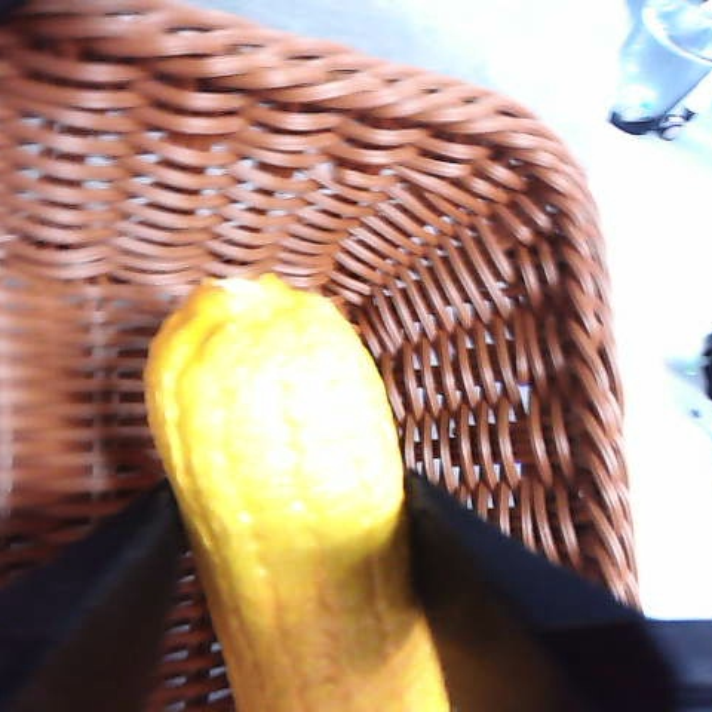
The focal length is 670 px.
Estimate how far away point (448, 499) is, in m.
0.141
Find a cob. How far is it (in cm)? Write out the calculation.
Pixel: (284, 475)
Edge pixels: (186, 523), (403, 481)
Size in the image = √((403 - 186)² + (523 - 481)²) = 221 px
True size ≈ 4.7 cm
Distance from the camera = focal length × true size / size in the image = 670 × 4.7 / 221 = 14.2 cm
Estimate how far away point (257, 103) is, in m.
0.171
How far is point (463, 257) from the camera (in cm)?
21.4
